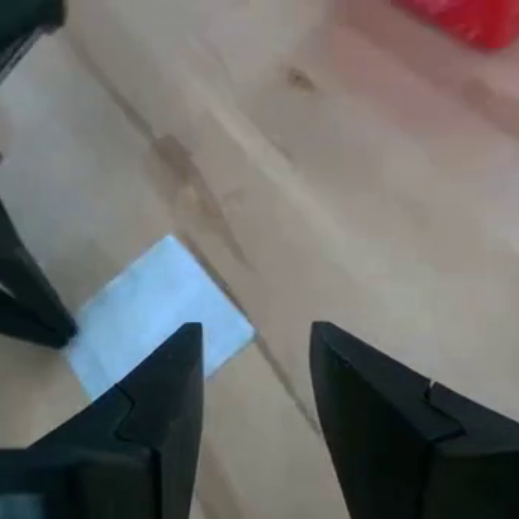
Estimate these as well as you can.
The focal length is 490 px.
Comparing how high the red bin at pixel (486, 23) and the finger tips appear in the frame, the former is higher.
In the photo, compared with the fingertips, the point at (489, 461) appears lower.
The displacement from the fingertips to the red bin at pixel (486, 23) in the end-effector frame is 9.0 cm right, 7.8 cm up and 10.8 cm forward.
